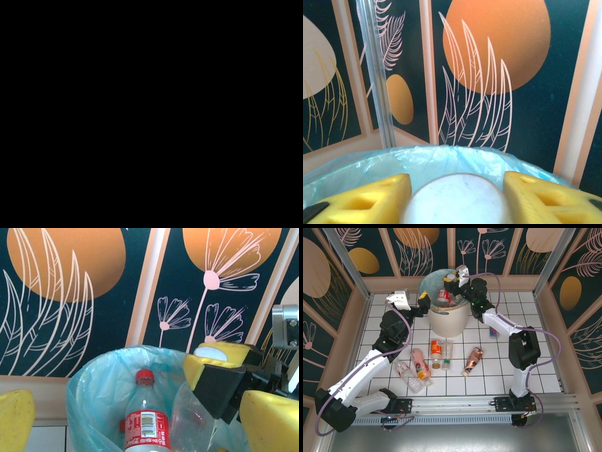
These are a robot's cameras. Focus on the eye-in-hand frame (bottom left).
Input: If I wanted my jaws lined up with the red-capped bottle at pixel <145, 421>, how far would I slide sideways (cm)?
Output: Right 1.4 cm
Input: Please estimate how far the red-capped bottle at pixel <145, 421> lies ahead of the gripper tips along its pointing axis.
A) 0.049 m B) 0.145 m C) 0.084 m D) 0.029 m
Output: B
